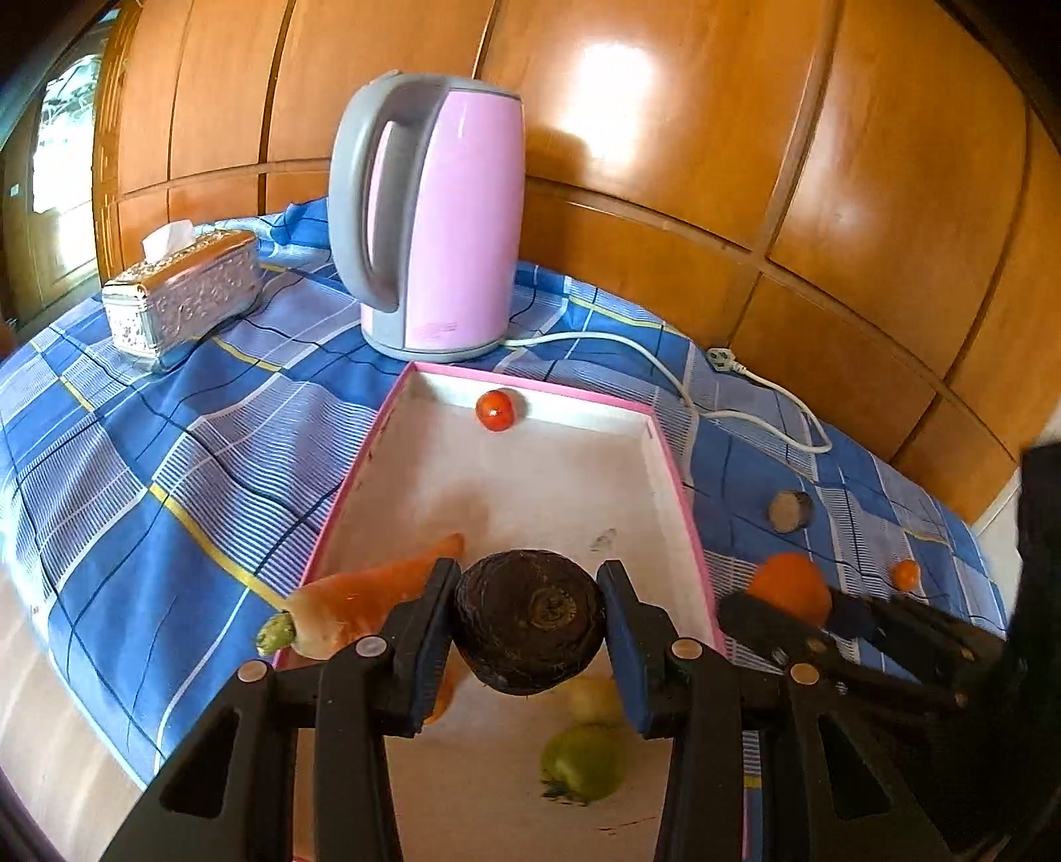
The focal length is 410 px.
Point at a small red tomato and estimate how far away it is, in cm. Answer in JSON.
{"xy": [496, 410], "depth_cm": 27.3}
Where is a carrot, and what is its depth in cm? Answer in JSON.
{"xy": [359, 607], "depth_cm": 13.5}
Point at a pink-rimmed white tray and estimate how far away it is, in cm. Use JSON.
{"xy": [657, 438], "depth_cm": 27.7}
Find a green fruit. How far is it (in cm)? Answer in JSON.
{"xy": [584, 763], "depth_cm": 11.8}
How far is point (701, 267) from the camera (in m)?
0.424
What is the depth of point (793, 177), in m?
0.309
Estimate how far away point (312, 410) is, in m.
0.264
